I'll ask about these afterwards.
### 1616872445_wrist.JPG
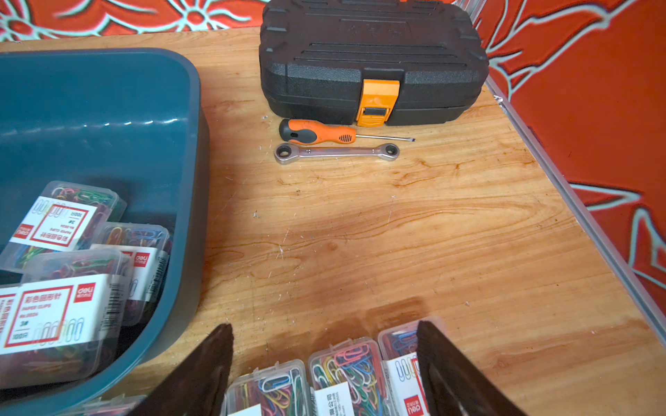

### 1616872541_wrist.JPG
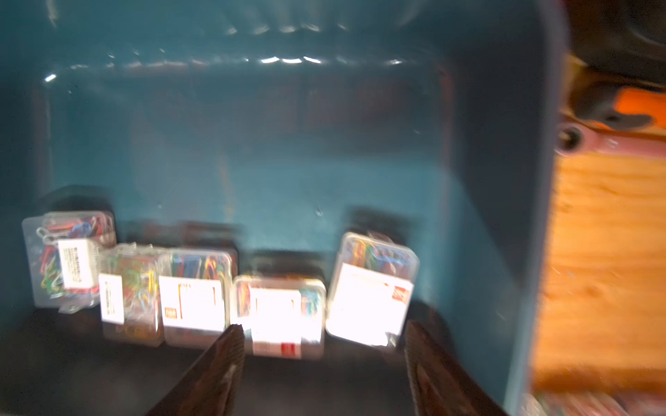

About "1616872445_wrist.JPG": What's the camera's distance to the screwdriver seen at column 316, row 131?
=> about 0.249 metres
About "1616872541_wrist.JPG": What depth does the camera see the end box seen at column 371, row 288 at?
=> about 0.165 metres
